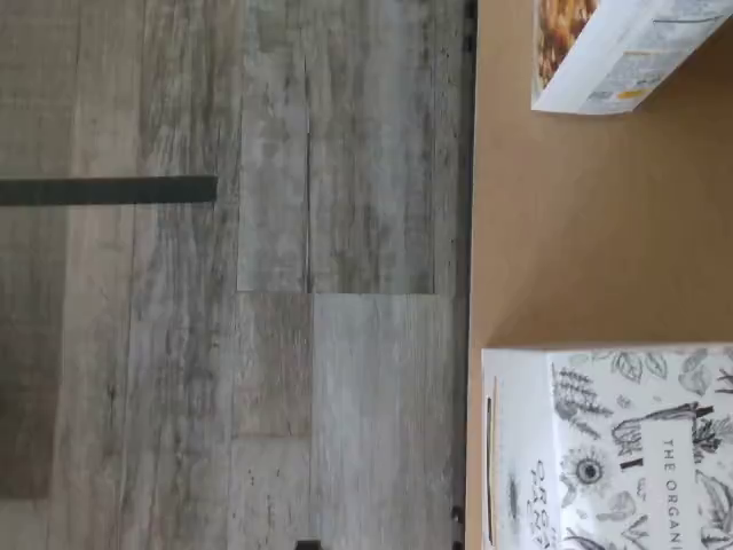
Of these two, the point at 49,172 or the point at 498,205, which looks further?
the point at 49,172

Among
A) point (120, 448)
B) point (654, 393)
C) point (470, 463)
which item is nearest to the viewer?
point (654, 393)

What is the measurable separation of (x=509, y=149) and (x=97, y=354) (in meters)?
0.30

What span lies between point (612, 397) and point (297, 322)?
288 mm

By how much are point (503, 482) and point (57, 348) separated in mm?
324

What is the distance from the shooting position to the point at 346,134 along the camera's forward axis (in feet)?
1.56

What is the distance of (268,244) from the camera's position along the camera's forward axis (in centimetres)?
47.1

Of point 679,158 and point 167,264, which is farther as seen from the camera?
point 167,264

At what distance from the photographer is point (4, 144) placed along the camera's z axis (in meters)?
0.48

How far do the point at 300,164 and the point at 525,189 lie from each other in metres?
0.16

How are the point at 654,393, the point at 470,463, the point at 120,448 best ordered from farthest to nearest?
the point at 120,448
the point at 470,463
the point at 654,393

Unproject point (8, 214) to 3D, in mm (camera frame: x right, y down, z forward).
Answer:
(-254, -50, 480)

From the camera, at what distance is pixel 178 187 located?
0.48m

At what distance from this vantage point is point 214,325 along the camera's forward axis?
0.47m

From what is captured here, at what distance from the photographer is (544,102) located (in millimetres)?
382

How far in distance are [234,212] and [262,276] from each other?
49 mm

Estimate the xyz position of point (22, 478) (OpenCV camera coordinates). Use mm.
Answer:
(-235, 127, 462)

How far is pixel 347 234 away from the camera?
0.47 meters

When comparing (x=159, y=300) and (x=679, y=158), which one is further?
(x=159, y=300)

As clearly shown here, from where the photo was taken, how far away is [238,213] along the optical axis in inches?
18.65

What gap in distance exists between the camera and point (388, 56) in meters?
0.48

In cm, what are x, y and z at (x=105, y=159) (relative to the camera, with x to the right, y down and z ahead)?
(-18.7, -8.8, 48.1)

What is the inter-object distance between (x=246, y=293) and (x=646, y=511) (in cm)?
32.1
